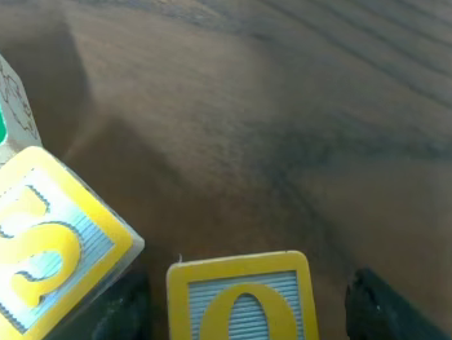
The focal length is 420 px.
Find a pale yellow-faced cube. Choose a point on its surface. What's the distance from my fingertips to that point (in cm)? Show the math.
Where the fingertips would meet: pixel (243, 293), depth ≈ 9.5 cm
Pale yellow-faced cube: pixel (239, 297), depth ≈ 8.5 cm
Ahead = object depth - fingertip depth = 8.5 - 9.5 = -1.0 cm
Right of the fingertips ≈ -0.1 cm
Down from the fingertips ≈ -0.3 cm
Distance = √(ahead² + right² + down²) = √((-1.0)² + (-0.1)² + (-0.3)²) = 1.0 cm
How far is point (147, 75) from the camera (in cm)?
12.5
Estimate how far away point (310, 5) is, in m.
0.142
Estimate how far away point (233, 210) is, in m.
0.119
